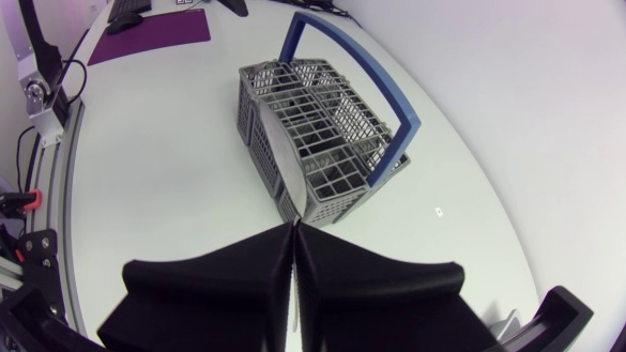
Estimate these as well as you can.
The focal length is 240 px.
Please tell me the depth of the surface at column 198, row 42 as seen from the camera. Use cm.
Depth: 49.6 cm.

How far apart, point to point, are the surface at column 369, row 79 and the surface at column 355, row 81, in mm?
About 54 mm apart.

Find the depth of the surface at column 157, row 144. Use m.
It's 0.331 m away.

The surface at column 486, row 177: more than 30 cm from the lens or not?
yep

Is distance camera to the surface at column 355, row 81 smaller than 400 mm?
nope

